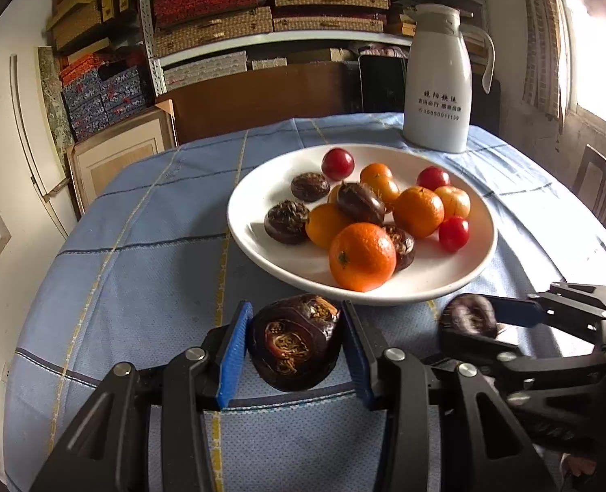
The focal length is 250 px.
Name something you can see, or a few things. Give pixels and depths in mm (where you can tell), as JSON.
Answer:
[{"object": "white thermos jug", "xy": [438, 80], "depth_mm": 315}, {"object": "dark water chestnut", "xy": [294, 342]}, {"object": "white plate", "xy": [257, 247]}]

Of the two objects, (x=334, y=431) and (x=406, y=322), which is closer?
(x=334, y=431)

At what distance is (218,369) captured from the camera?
0.07 metres

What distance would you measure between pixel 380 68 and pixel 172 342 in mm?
1213

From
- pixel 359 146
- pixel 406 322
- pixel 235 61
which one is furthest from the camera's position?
pixel 235 61

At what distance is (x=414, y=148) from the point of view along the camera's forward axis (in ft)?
1.32

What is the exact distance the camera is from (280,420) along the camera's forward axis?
11.6cm

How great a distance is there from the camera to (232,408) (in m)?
0.12

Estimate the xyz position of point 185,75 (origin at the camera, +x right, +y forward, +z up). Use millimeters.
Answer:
(-524, 843, 775)

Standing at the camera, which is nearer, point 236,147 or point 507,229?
point 507,229

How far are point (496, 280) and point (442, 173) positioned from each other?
0.408 ft

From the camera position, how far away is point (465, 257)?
17.4 cm

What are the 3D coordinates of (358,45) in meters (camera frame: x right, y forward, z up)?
(0.285, 0.922, 0.991)

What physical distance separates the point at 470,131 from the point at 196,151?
652 mm

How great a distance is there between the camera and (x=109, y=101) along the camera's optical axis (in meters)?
0.81

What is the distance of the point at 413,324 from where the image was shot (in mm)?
156

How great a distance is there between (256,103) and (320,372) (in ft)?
3.71

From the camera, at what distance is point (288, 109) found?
1.01 metres
